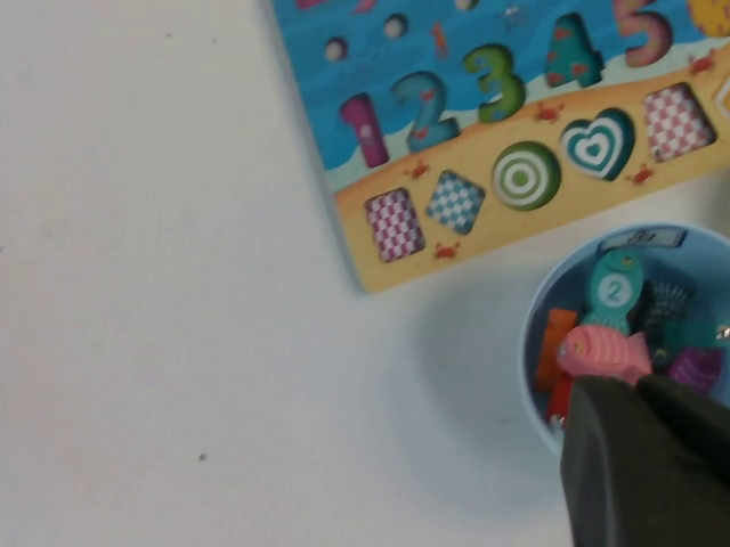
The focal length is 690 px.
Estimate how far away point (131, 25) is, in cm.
38.3
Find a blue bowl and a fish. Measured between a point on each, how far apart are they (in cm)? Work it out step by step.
Blue bowl: at (682, 253), depth ≈ 33.5 cm
Fish: at (594, 350), depth ≈ 31.9 cm
Gap in the image plane ≈ 6.5 cm
Depth gap = 33.5 − 31.9 = 1.6 cm
Total distance = √(gap in the image plane² + depth gap²) = √(6.5² + 1.6²) = 6.7 cm
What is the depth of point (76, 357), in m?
0.37
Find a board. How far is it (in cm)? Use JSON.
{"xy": [477, 124], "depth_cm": 36.3}
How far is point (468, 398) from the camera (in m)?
0.36
